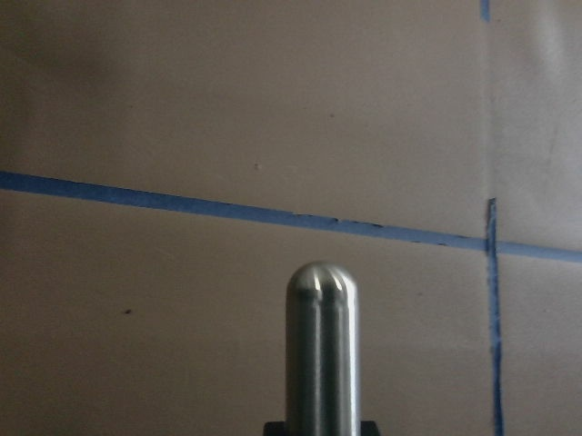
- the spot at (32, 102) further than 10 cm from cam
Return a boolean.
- true
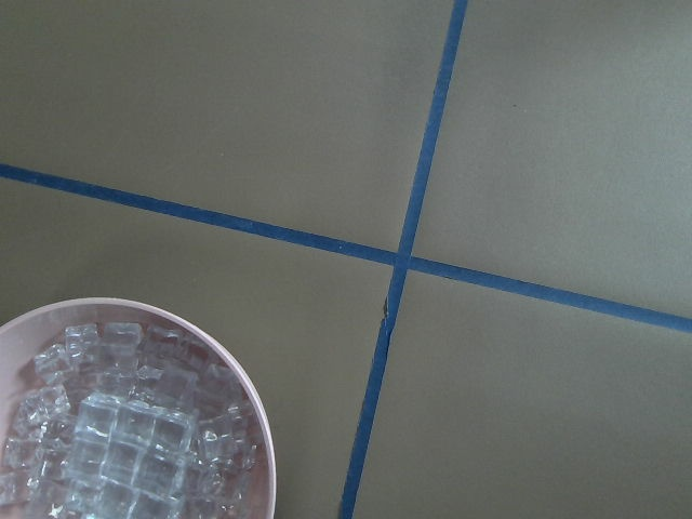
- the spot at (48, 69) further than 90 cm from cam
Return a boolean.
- false
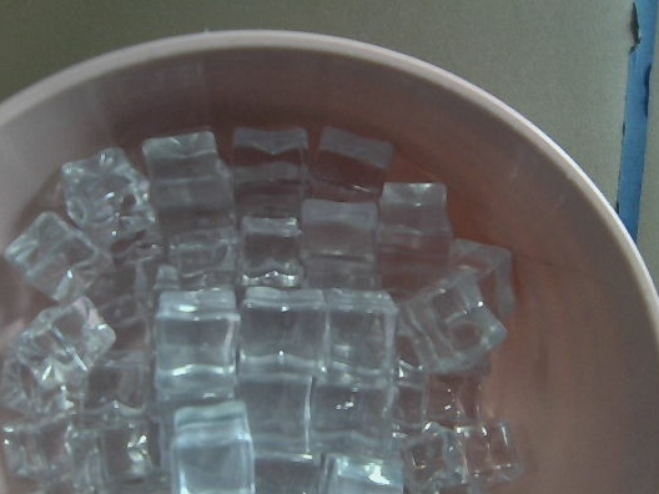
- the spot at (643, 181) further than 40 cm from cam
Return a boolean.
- false
